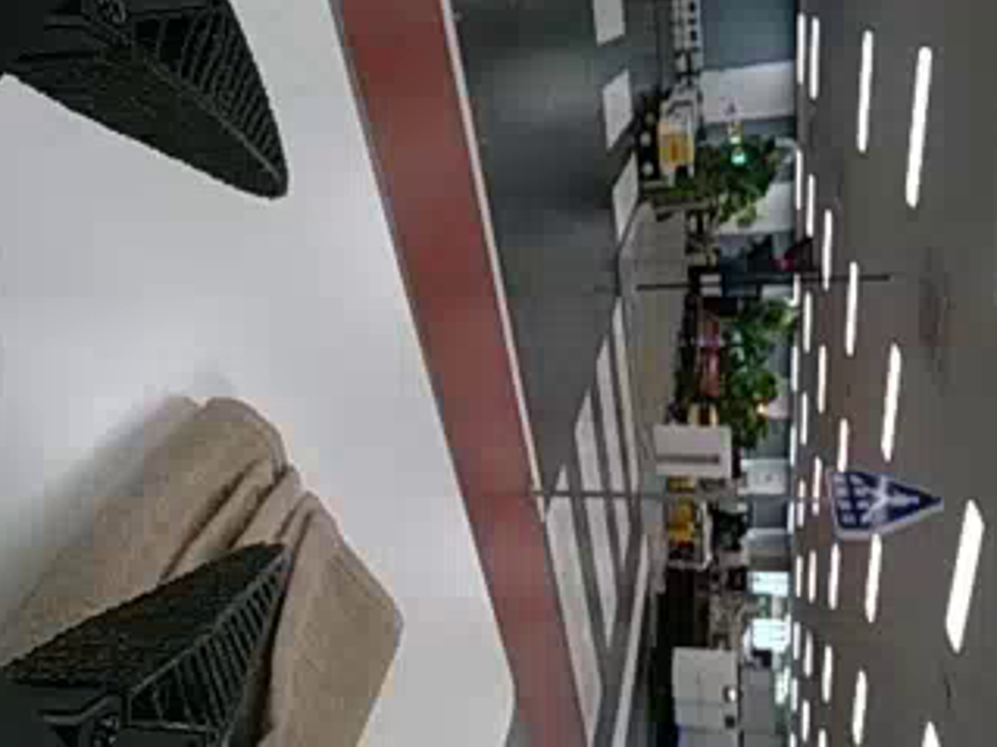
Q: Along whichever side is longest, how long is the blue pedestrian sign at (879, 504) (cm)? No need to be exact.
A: 49 centimetres.
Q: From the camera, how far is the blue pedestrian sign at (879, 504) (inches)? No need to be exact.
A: 125 inches.
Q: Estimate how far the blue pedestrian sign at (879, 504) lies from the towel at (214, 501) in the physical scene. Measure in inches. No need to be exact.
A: 132 inches.
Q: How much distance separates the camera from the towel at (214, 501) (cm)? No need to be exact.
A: 33 centimetres.
